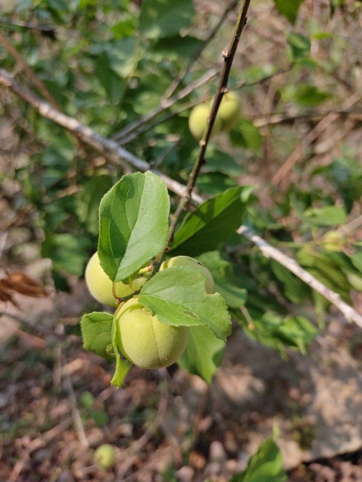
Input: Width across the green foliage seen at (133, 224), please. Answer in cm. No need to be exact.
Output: approx. 3 centimeters
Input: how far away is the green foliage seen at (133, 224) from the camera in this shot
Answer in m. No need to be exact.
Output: approx. 0.21 meters
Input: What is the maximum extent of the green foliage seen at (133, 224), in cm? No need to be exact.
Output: approx. 5 centimeters
